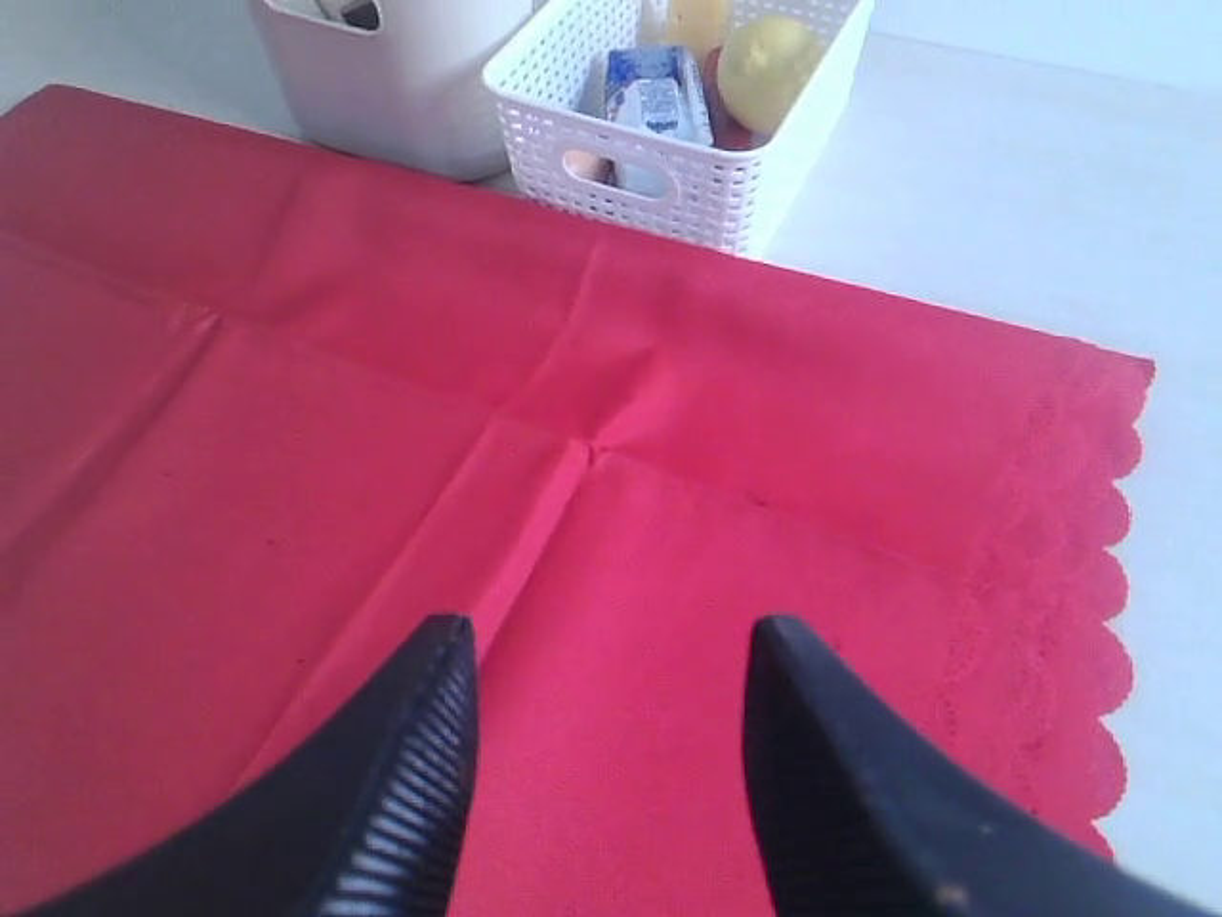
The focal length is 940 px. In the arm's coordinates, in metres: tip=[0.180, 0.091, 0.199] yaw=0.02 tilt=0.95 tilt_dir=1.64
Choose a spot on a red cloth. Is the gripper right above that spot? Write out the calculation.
Red cloth: at (285, 381)
Spot straight below the gripper: (643, 908)
Offset right in the picture ≈ -0.164 m
Offset up in the picture ≈ 0.221 m
Picture right, in the arm's axes = (cos(yaw), sin(yaw)) = (cos(0.02), sin(0.02)) = (1.000, 0.020)
Picture up, in the arm's axes = (-sin(yaw), cos(yaw)) = (-0.020, 1.000)
Move = offset right × picture right + offset up × picture up = -0.164 × (1.000, 0.020) + 0.221 × (-0.020, 1.000) = (-0.168, 0.218) m
Target = tip + move = (0.180, 0.091) + (-0.168, 0.218) = (0.012, 0.309) m
Distance to move = √((-0.168)² + 0.218²) = 0.275 m
Lined up (within 0.02 m)? 0.275 ≥ 0.02, so no
